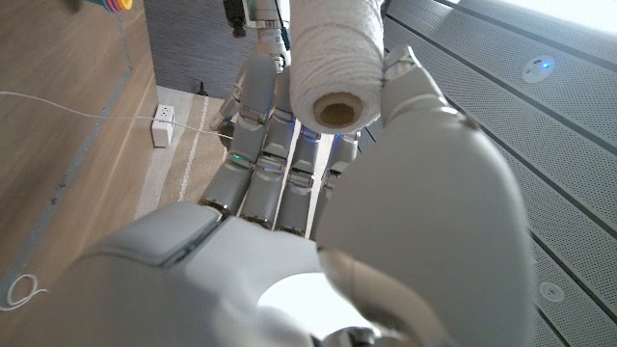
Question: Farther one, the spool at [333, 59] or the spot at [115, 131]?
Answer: The spot at [115, 131].

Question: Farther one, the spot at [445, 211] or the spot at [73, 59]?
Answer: The spot at [73, 59].

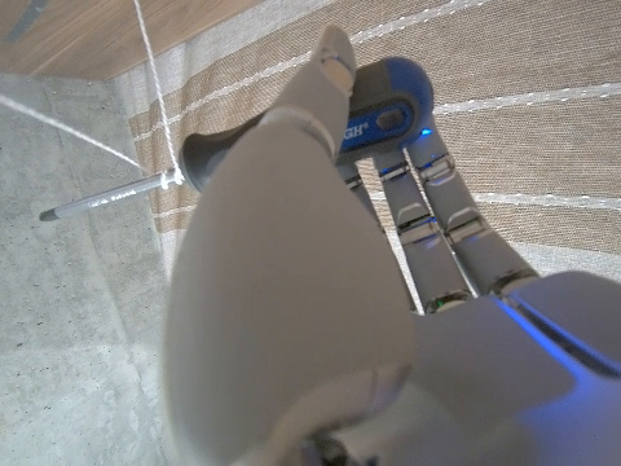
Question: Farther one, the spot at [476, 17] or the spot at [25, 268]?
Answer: The spot at [25, 268].

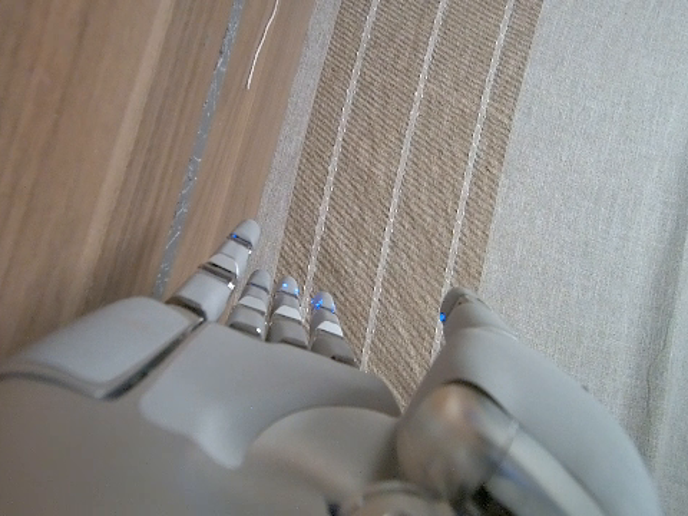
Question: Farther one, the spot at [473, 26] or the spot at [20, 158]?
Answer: The spot at [473, 26].

